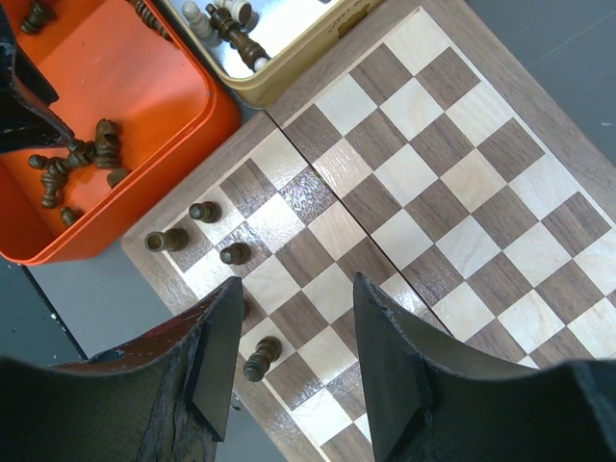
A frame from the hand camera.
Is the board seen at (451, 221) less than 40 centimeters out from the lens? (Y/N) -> Y
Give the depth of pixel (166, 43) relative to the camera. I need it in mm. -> 289 millimeters
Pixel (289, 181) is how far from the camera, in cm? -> 25.6 centimeters
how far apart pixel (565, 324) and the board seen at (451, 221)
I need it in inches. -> 3.8 inches
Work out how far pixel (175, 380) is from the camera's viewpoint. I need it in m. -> 0.069 meters
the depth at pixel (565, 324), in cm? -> 23.5 centimeters
